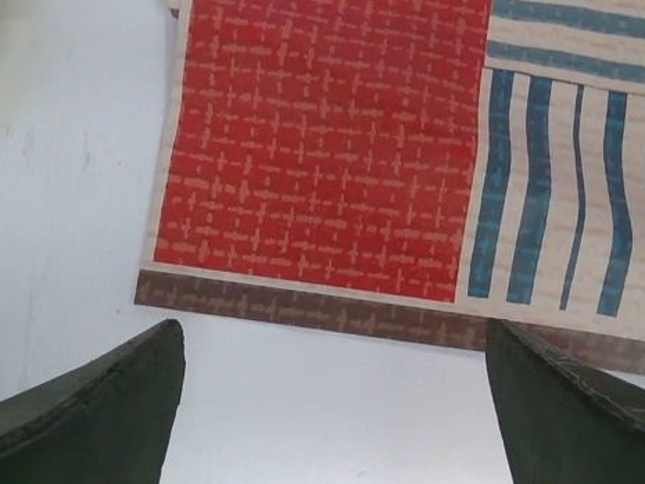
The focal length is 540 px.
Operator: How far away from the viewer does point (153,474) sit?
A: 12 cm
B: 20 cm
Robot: A
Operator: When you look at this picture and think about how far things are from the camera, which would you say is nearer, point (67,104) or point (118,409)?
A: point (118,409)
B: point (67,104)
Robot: A
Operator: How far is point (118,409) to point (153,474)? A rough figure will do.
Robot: 3 cm
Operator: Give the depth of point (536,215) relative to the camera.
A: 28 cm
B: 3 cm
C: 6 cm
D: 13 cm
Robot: A
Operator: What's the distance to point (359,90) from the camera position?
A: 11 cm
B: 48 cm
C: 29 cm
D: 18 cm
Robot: C
